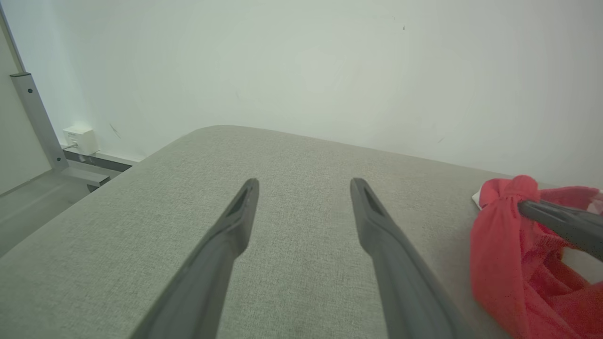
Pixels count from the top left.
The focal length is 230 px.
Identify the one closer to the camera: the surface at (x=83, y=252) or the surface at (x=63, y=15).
The surface at (x=83, y=252)

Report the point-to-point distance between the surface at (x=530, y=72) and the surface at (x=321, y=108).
Approximately 51.8 centimeters

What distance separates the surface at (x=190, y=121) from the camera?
Approximately 71.7 centimeters

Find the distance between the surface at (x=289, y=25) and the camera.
Approximately 55.8 centimeters

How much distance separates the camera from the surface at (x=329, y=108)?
Approximately 63.6 centimeters

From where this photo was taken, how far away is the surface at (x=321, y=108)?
Approximately 64.0 centimeters

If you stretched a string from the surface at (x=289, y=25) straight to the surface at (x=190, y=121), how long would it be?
Approximately 41.0 centimeters

